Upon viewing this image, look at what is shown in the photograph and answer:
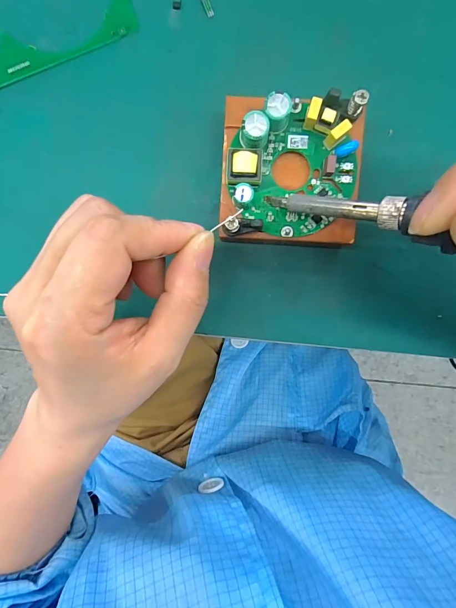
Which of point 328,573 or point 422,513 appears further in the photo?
point 422,513

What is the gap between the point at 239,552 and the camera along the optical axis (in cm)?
18.6

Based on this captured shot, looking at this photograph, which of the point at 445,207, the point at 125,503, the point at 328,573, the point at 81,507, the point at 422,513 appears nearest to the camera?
the point at 445,207

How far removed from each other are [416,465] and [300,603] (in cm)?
97.1

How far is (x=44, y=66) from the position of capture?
185 mm

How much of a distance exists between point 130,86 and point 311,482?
279mm

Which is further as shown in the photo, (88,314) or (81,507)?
(81,507)

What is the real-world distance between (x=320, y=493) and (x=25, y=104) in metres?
0.302

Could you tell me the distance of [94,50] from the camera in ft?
0.611

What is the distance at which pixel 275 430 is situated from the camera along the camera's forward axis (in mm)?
322

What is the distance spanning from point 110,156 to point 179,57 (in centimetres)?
6.8

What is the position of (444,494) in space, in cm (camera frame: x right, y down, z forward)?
(61.9, 54.5, 94.7)

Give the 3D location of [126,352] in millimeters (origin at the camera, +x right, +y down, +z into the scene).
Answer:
(-40, 19, 131)

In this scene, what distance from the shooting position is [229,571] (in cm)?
17.5

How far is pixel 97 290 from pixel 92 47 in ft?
0.532

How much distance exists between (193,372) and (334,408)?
0.148m

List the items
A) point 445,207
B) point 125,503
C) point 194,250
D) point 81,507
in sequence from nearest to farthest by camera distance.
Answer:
point 445,207 < point 194,250 < point 81,507 < point 125,503

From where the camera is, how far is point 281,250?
7.62 inches

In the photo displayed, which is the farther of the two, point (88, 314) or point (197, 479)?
point (197, 479)

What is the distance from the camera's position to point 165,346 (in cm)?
13.5

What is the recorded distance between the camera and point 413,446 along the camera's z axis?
3.151ft

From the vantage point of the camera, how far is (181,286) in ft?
0.432

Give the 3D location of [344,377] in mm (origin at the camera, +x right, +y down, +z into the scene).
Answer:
(119, 75, 337)
